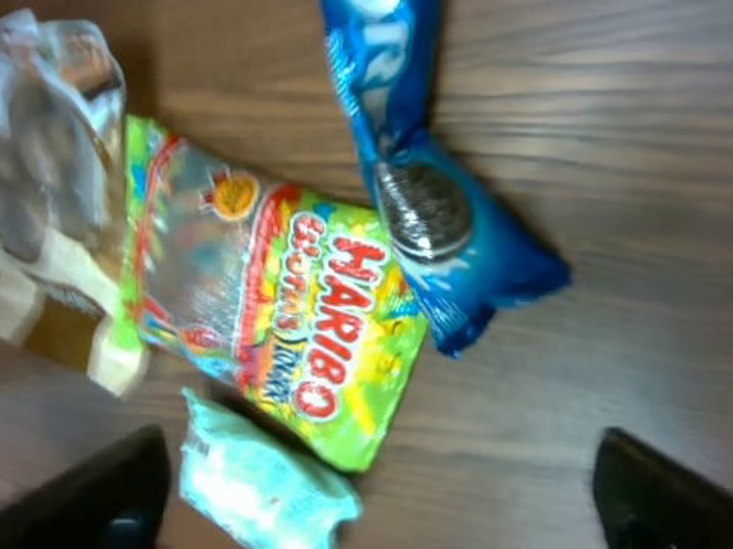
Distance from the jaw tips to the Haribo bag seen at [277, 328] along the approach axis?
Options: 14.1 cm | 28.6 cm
14.1 cm
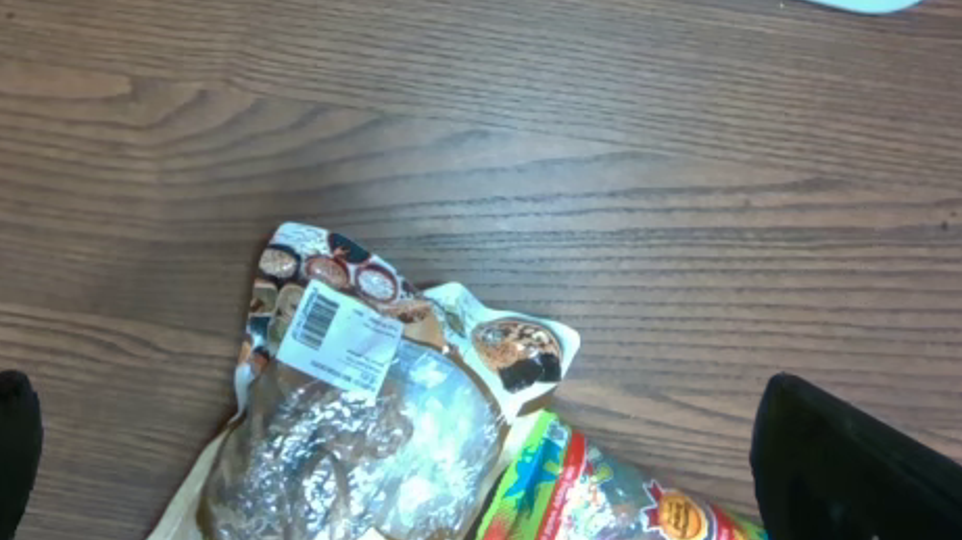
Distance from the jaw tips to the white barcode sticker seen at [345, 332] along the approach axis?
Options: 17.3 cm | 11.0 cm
17.3 cm
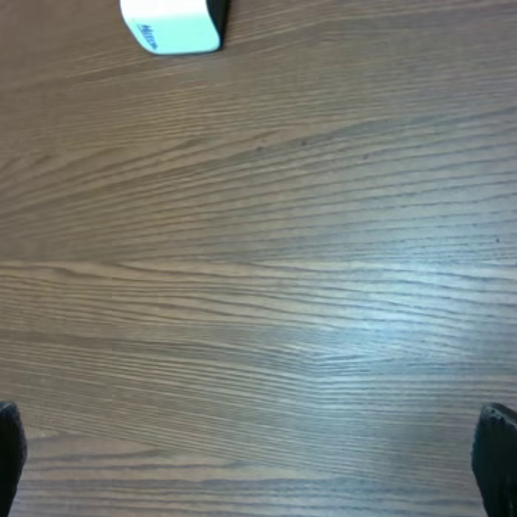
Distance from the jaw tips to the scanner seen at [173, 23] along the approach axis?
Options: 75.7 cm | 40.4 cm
40.4 cm
